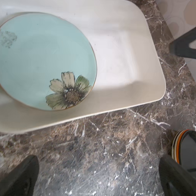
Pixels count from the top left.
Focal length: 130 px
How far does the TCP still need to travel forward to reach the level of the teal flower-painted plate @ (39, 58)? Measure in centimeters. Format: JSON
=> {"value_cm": 20.4}
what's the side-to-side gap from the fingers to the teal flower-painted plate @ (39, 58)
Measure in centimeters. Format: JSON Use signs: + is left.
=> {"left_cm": 11.8}
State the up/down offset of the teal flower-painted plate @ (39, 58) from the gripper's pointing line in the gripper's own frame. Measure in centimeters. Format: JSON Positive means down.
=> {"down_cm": -2.3}
